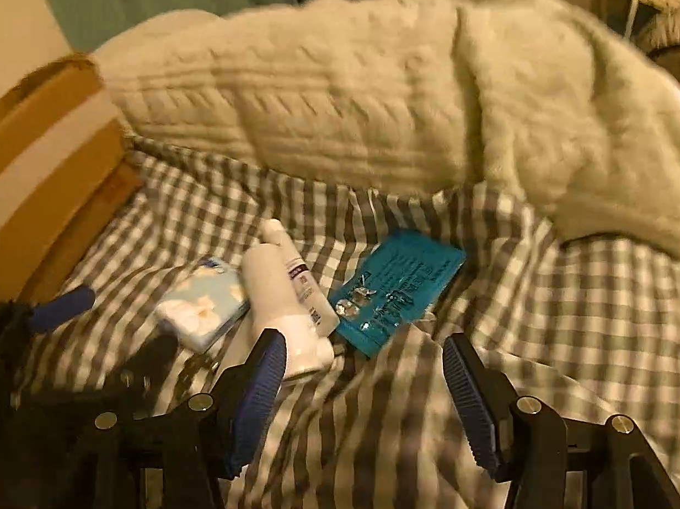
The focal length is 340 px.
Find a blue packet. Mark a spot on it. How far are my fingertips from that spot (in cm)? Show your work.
Where the fingertips would meet: at (368, 342), depth ≈ 12.9 cm
Blue packet: at (403, 276), depth ≈ 22.6 cm
Ahead = object depth − fingertip depth = 22.6 − 12.9 = 9.7 cm
Right of the fingertips ≈ 2.4 cm
Down from the fingertips ≈ -1.8 cm
Distance = √(ahead² + right² + down²) = √(9.7² + 2.4² + (-1.8)²) = 10.2 cm
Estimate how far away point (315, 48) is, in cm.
23.1
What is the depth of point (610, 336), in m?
0.151
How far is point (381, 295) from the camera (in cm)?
22.4
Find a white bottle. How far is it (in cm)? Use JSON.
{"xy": [309, 291], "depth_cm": 23.2}
